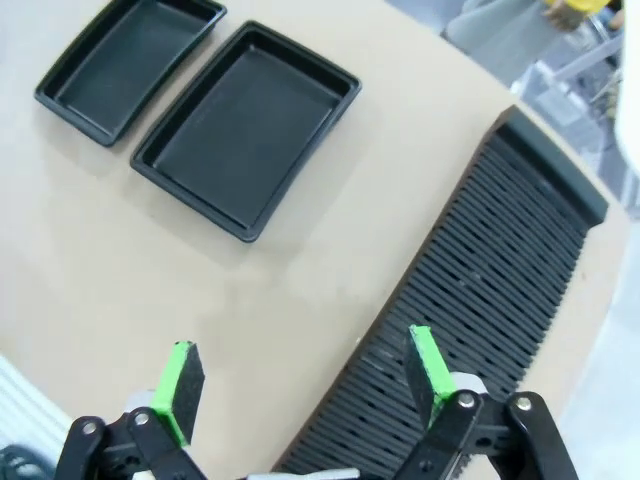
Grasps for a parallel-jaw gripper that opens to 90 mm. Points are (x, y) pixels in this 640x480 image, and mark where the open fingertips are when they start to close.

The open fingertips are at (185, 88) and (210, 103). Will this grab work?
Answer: Yes

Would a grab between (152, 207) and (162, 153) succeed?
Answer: No

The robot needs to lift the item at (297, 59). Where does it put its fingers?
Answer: [[174, 89], [211, 113]]

